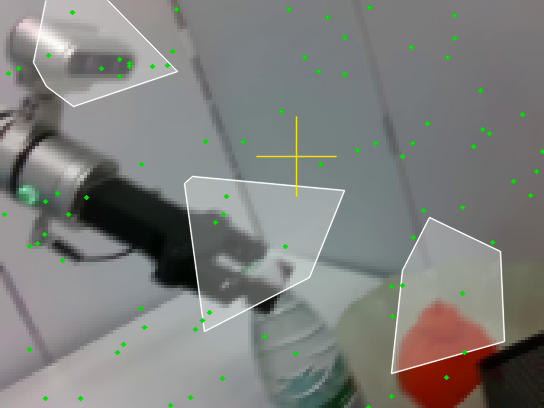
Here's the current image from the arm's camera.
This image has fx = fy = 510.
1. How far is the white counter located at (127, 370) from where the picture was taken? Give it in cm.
Approximately 68.8 centimetres
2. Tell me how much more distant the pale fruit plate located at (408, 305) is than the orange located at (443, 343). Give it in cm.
Approximately 12.0 centimetres
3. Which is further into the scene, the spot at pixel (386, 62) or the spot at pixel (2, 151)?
The spot at pixel (386, 62)
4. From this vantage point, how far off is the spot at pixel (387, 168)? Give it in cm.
Approximately 61.0 centimetres
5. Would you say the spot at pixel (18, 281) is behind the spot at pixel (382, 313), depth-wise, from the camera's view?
Yes
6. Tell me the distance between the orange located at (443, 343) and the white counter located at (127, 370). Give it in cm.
Approximately 44.3 centimetres
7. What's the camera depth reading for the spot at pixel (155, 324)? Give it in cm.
Approximately 80.3 centimetres
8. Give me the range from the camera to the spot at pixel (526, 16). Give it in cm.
Approximately 40.3 centimetres
